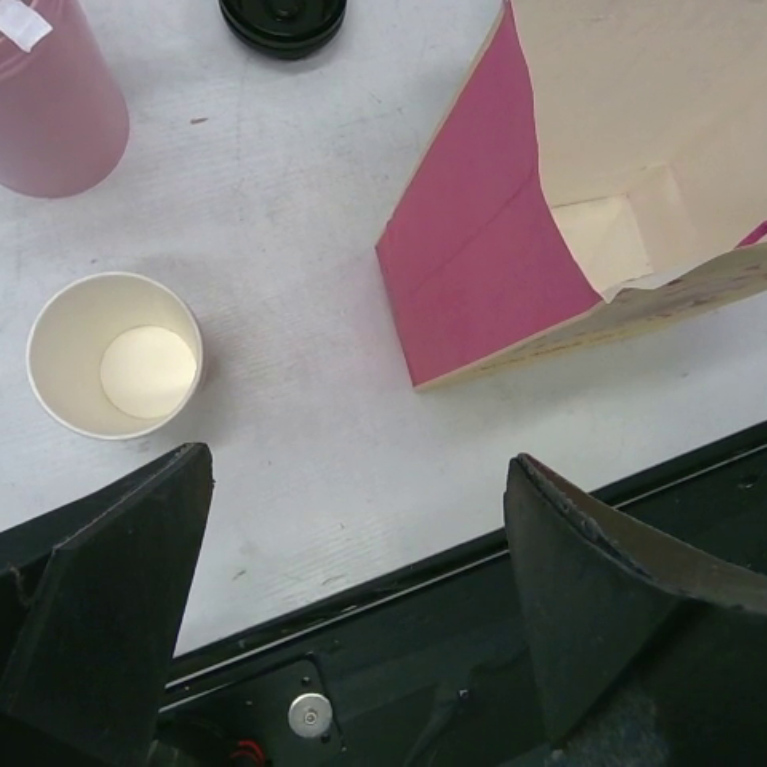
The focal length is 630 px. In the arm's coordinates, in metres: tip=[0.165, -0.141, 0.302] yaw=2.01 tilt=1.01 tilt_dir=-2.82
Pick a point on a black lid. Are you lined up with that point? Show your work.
Black lid: at (278, 27)
Where the gripper would land if lowered straight down: (301, 461)
Error right in the picture ≈ -0.025 m
Error up in the picture ≈ 0.300 m
Picture right, in the arm's axes = (cos(yaw), sin(yaw)) = (cos(2.01), sin(2.01)) = (-0.425, 0.905)
Picture up, in the arm's axes = (-sin(yaw), cos(yaw)) = (-0.905, -0.425)
Move = error right × picture right + error up × picture up = -0.025 × (-0.425, 0.905) + 0.300 × (-0.905, -0.425) = (-0.261, -0.150) m
Goal = tip + move = (0.165, -0.141) + (-0.261, -0.150) = (-0.096, -0.291) m
Length of the move = √((-0.261)² + (-0.150)²) = 0.301 m
Lined up (within 0.02 m)? 0.301 ≥ 0.02, so no
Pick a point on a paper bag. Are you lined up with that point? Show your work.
Paper bag: at (620, 139)
Where the gripper would land if lowered straight down: (301, 461)
Error right in the picture ≈ 0.182 m
Error up in the picture ≈ 0.195 m
Picture right, in the arm's axes = (cos(yaw), sin(yaw)) = (cos(2.01), sin(2.01)) = (-0.425, 0.905)
Picture up, in the arm's axes = (-sin(yaw), cos(yaw)) = (-0.905, -0.425)
Move = error right × picture right + error up × picture up = 0.182 × (-0.425, 0.905) + 0.195 × (-0.905, -0.425) = (-0.254, 0.082) m
Goal = tip + move = (0.165, -0.141) + (-0.254, 0.082) = (-0.089, -0.059) m
Length of the move = √((-0.254)² + 0.082²) = 0.267 m
Lined up (within 0.02 m)? 0.267 ≥ 0.02, so no
